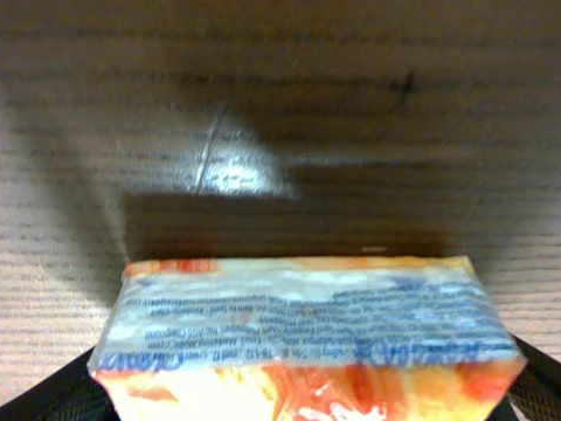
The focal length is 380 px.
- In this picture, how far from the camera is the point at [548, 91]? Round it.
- 0.06 meters
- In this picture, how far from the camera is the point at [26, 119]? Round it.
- 0.06 meters
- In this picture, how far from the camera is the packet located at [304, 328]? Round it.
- 0.06 meters
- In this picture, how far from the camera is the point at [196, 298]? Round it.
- 0.07 meters
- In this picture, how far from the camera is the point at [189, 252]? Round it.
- 0.08 meters
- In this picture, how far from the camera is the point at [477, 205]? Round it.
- 0.08 meters
